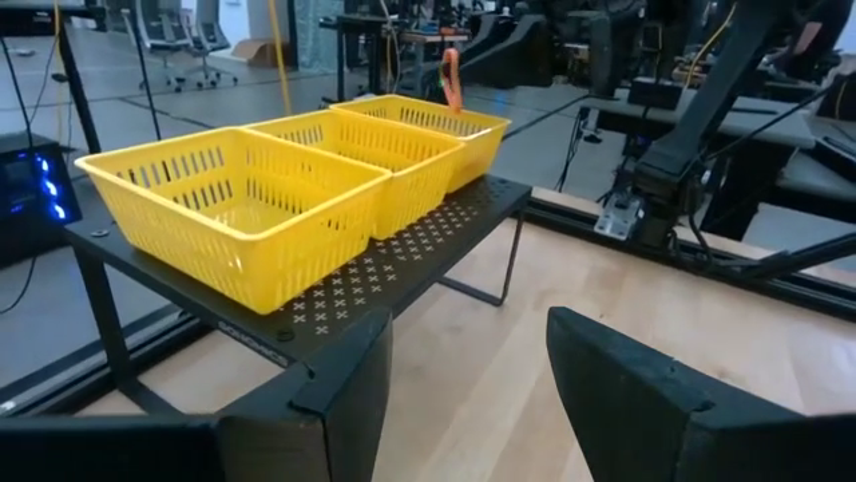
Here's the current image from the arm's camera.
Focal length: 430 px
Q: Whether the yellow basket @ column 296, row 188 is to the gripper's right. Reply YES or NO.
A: NO.
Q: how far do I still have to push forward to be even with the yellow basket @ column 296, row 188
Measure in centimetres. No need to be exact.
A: 21 cm.
